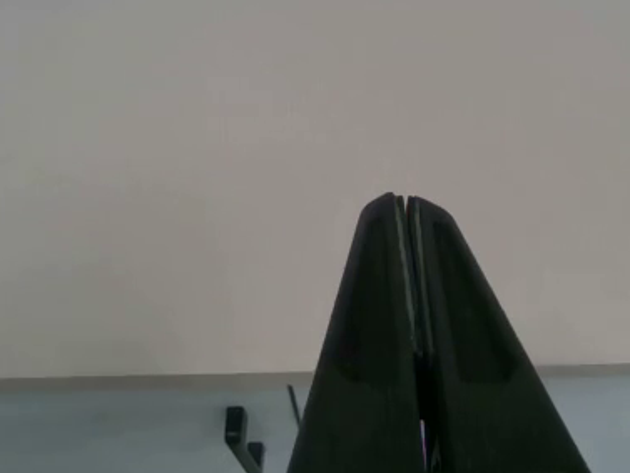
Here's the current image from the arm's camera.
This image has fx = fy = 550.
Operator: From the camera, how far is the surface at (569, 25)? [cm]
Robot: 40.4 centimeters
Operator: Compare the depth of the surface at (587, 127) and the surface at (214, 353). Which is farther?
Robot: The surface at (587, 127)
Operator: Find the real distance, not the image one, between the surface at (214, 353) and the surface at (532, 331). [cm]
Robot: 16.1 centimeters
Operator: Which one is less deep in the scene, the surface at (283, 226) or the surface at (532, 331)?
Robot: The surface at (532, 331)
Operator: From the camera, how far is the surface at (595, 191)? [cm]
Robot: 31.5 centimeters
